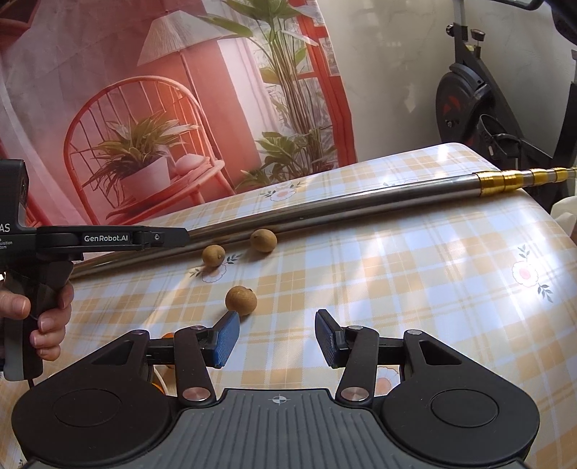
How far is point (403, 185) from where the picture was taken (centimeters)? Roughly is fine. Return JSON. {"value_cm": 27}
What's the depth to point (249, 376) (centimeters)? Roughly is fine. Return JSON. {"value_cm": 19}
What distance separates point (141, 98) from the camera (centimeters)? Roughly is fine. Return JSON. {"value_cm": 53}
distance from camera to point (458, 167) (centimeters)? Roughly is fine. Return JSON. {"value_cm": 31}
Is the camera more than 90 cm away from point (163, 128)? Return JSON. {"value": false}
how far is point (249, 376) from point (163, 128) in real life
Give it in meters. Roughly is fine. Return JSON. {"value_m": 0.65}
